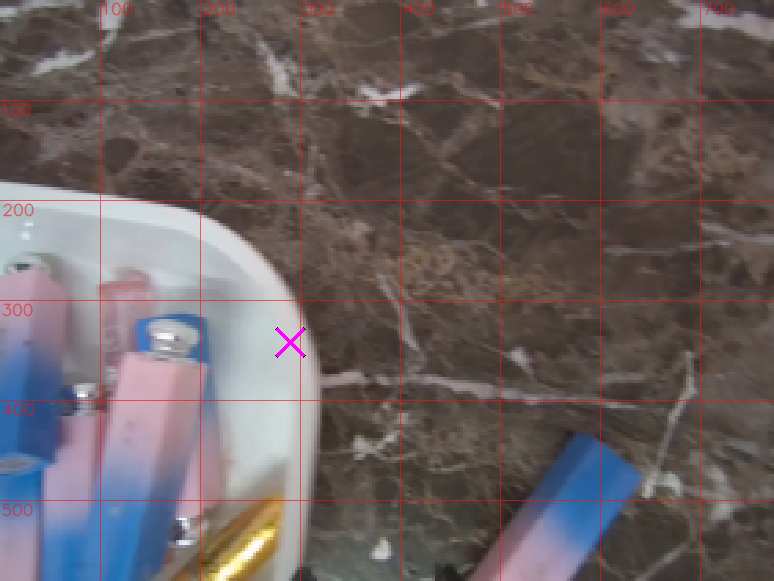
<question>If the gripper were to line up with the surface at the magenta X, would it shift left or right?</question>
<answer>left</answer>
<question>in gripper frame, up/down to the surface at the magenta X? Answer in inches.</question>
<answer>up by 1.4 in</answer>
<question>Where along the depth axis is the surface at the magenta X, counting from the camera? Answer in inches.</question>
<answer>approximately 4.2 in</answer>
